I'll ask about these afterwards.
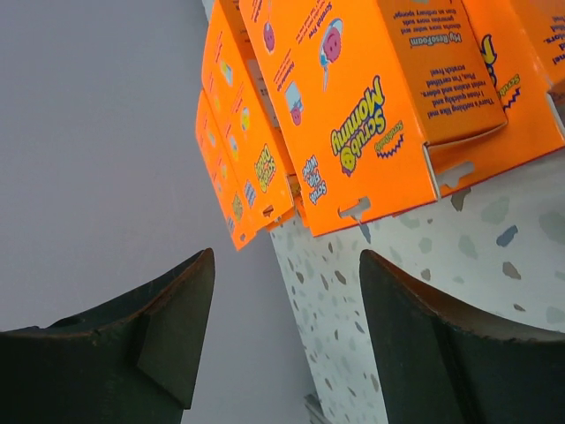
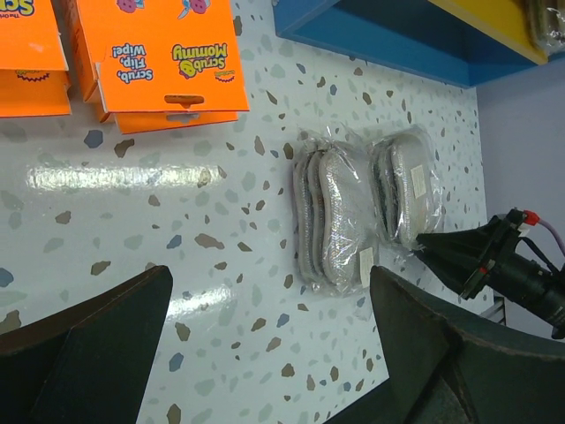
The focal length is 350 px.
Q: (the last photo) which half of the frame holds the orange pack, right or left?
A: left
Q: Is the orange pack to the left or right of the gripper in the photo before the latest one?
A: right
